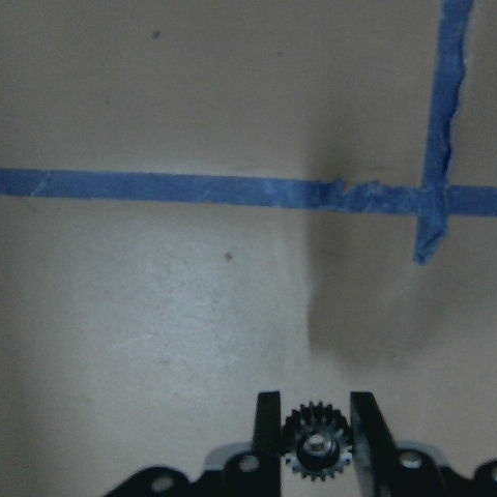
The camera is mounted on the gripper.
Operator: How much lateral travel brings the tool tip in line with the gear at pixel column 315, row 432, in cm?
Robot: 0.1 centimeters to the left to line up with the gear at pixel column 315, row 432.
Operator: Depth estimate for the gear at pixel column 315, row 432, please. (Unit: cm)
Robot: About 15.1 centimeters from the camera.
